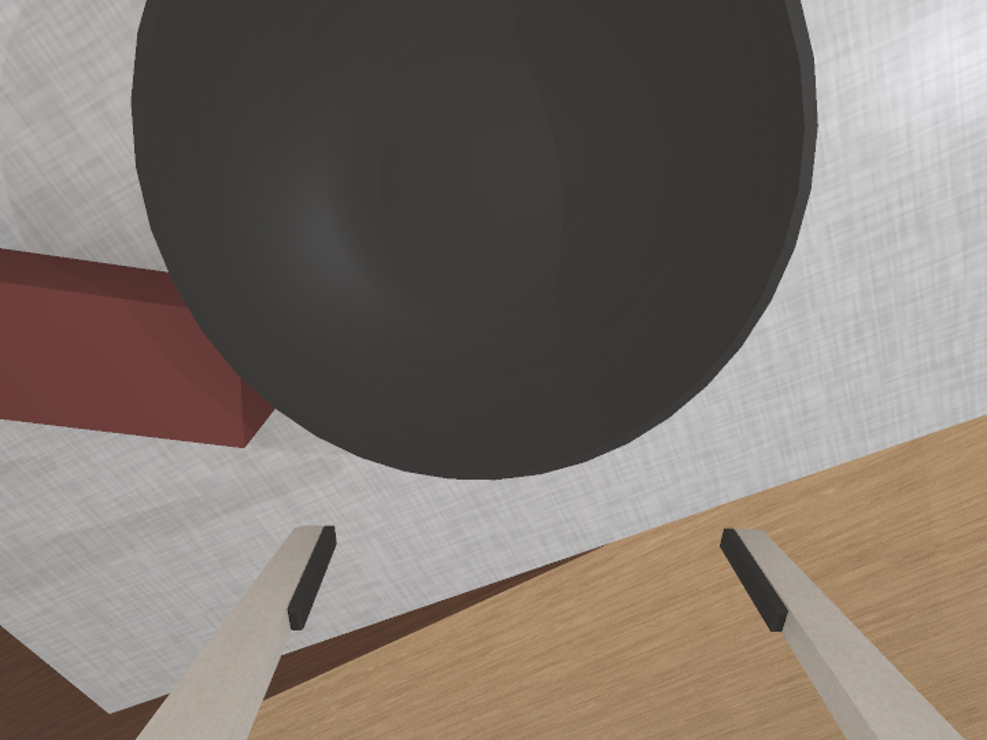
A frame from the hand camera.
**How far left or right, up or down, and forward or back must the fingertips move to reach the block at (114, 355), in m? Count right and up and forward as positive.**
(-0.125, +0.019, +0.061)

**what sideways move puts the gripper in line with the bowl at (476, 208), in m? Count right as positive.**
-0.013

**Give me the depth of the bowl at (476, 208). [m]**
0.167

**How far would my fingertips travel in a straight line to get to pixel (805, 218), in m?**
0.145

**pixel (773, 8) less than 0.08 m from the end effector fingertips
Answer yes or no.**
no

